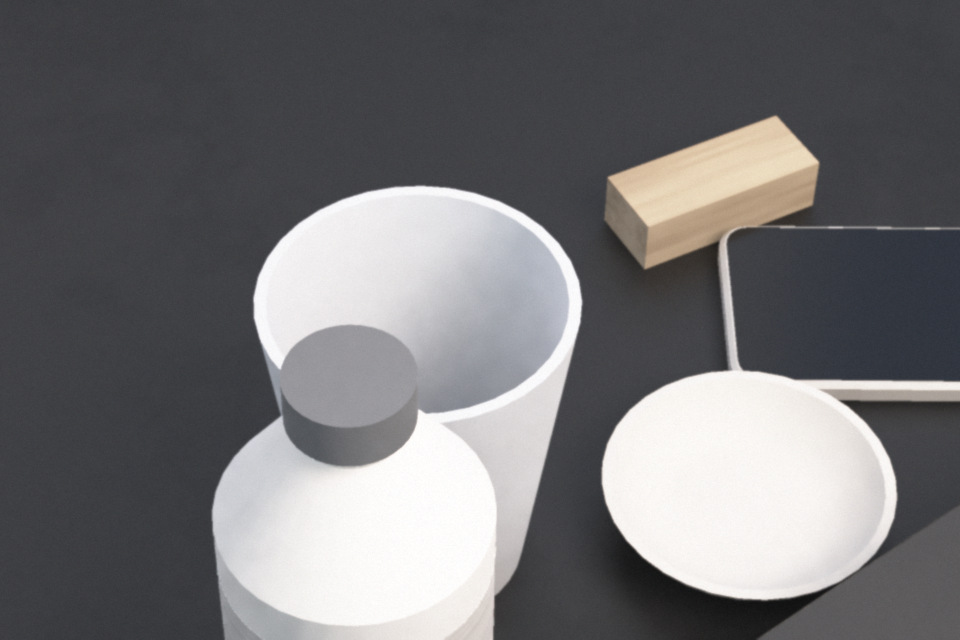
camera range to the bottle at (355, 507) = 0.517 meters
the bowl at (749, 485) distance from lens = 0.684 meters
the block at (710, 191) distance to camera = 0.747 meters
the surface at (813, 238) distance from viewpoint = 0.748 meters
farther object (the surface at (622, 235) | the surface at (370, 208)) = the surface at (622, 235)
